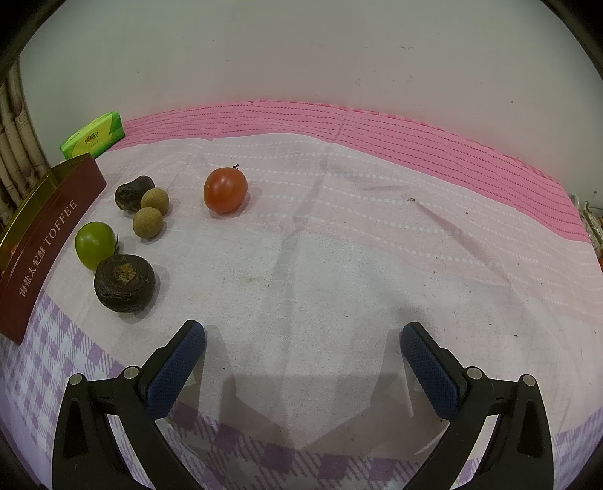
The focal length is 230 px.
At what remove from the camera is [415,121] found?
0.918ft

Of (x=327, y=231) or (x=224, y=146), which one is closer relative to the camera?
(x=327, y=231)

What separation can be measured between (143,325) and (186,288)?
0.04 m

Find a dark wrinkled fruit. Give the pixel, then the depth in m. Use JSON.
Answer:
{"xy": [132, 192], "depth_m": 0.150}

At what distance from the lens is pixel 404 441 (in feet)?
0.25

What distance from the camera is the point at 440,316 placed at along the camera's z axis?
0.12 meters

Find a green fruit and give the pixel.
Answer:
(95, 245)

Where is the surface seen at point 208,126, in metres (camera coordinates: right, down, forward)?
(-0.134, -0.184, 0.272)

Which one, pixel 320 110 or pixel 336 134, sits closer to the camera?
pixel 336 134

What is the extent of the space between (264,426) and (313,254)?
0.320 ft

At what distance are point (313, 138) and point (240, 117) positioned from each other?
146 mm

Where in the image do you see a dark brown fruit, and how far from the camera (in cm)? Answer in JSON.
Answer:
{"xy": [123, 288], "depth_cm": 10.0}

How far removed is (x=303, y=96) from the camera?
30.7 cm

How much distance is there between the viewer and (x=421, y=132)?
0.26 m

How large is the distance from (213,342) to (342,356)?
0.216ft

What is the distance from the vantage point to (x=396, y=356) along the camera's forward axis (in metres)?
0.10

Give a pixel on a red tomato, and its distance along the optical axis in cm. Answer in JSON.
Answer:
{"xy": [225, 190], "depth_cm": 14.8}

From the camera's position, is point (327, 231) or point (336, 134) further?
point (336, 134)

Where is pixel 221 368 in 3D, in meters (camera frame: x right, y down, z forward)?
(-0.040, 0.056, 0.101)

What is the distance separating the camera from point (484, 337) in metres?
0.10

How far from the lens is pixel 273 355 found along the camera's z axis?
0.10 metres
